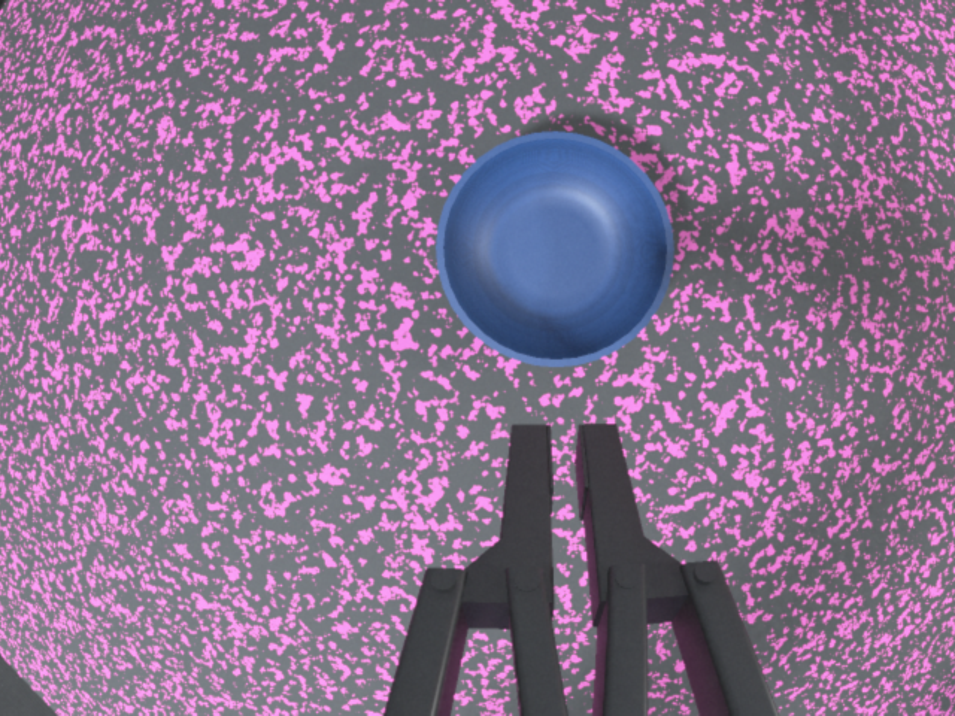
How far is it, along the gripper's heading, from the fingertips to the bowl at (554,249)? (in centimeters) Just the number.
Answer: 12
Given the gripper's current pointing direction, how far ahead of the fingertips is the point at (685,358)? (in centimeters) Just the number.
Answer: 10
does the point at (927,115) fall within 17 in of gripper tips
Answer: yep
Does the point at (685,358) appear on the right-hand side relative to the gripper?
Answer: yep
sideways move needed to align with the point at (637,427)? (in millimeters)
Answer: 42 to the right
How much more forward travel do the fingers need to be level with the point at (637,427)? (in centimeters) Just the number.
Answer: 8
